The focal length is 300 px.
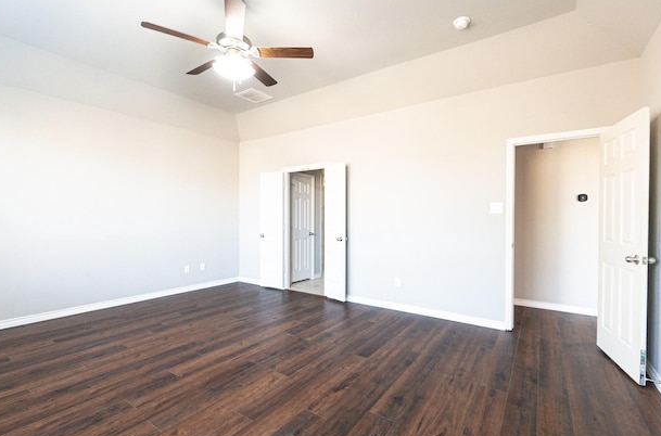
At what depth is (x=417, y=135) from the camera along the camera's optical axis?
4.05 metres

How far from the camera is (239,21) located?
2.40 meters

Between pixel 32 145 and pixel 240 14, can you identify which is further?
pixel 32 145

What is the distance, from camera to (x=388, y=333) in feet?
11.1

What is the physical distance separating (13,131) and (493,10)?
5.27 m

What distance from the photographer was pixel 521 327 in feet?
11.6

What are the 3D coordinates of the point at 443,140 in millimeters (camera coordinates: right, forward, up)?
(1458, 3849, 997)

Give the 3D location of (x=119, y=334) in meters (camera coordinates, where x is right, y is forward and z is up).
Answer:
(-2.34, 3.39, -1.30)

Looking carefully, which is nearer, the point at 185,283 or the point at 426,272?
the point at 426,272

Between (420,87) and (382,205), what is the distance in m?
1.62

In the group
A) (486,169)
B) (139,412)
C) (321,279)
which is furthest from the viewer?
(321,279)

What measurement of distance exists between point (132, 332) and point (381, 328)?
2.86 metres

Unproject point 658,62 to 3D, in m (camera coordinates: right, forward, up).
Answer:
(2.62, 2.36, 1.24)

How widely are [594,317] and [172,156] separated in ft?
21.7

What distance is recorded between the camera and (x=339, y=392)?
2256mm

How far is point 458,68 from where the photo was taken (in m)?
3.36

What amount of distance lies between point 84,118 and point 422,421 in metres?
5.20

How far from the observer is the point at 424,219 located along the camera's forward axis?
399cm

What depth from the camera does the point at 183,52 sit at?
3.42m

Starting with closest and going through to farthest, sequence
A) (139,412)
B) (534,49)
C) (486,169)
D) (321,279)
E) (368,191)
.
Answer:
(139,412) → (534,49) → (486,169) → (368,191) → (321,279)

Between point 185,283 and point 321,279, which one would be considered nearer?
point 185,283

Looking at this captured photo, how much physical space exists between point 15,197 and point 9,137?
701 millimetres

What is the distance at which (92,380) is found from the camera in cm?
246
